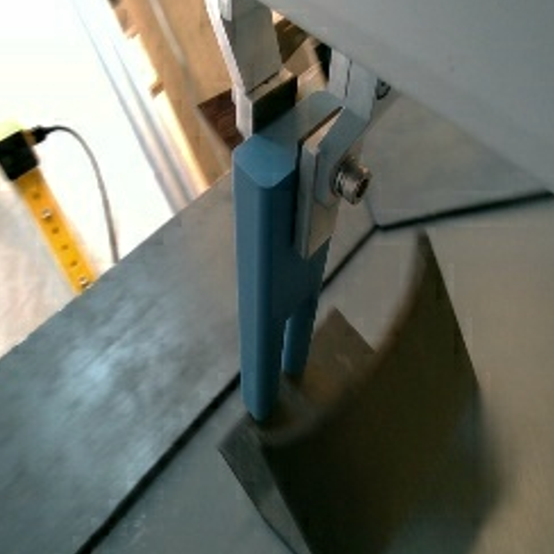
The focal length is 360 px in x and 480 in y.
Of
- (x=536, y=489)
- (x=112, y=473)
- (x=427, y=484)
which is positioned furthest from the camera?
(x=112, y=473)

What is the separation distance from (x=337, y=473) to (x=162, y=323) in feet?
0.97

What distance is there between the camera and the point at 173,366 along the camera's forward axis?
377 mm

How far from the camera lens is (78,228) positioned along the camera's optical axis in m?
0.51

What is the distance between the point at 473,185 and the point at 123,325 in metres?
0.39

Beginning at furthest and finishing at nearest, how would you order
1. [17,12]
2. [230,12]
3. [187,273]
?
[17,12] → [187,273] → [230,12]

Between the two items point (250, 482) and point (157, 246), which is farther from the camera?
point (157, 246)

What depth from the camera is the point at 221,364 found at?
0.38m

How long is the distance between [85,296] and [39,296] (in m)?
0.13

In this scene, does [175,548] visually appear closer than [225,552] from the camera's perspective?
No

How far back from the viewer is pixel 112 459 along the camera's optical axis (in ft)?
1.09

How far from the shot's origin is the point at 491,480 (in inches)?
6.30

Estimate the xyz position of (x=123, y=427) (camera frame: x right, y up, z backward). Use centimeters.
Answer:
(-15.2, -11.3, -34.5)

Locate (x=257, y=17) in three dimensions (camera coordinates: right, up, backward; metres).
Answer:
(-0.006, 0.060, -0.110)

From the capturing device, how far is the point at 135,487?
1.051 ft

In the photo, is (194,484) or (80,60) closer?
(194,484)

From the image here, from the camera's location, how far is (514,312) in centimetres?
22.8

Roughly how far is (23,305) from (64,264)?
2.92 inches

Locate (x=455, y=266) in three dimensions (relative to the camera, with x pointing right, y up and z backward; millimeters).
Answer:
(151, 6, -304)

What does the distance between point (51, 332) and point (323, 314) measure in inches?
12.23

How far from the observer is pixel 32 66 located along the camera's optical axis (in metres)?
0.49

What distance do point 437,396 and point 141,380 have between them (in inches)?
11.54

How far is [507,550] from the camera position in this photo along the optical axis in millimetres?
138
